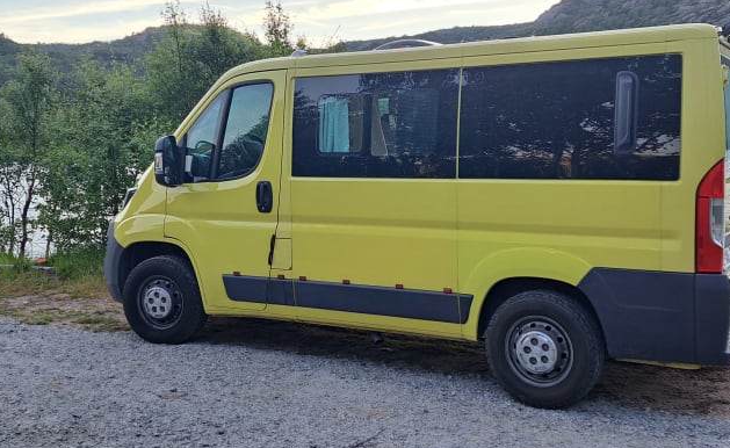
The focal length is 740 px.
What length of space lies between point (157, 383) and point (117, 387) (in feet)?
0.92

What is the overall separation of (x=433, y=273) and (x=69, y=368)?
3.08 m

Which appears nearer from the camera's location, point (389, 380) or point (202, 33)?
point (389, 380)

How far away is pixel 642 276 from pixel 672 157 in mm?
769

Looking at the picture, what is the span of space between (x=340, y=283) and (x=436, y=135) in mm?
1405

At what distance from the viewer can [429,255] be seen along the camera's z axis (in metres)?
5.47

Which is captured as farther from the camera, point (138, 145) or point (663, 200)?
point (138, 145)

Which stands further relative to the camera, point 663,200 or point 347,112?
point 347,112

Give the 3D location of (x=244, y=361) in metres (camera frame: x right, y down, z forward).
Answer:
(-1.00, 1.14, 6.24)

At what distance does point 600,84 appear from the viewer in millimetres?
4802

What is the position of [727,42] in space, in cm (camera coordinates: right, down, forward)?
(239, -120, 487)

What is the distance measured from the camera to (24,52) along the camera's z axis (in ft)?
53.9

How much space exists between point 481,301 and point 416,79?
1700mm

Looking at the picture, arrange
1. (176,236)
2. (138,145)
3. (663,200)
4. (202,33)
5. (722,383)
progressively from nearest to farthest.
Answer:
1. (663,200)
2. (722,383)
3. (176,236)
4. (138,145)
5. (202,33)

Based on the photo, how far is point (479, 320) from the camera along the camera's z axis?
5384 millimetres

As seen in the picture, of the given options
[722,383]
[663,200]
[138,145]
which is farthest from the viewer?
[138,145]

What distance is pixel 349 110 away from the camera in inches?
229

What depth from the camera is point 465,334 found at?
17.8 ft

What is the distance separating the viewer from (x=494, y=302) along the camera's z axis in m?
5.38

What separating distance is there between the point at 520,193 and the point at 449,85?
97 centimetres

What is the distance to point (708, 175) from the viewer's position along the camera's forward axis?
4441 mm

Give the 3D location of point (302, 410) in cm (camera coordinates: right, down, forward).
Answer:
(-42, 125, 502)

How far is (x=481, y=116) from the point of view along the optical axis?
5.26 meters
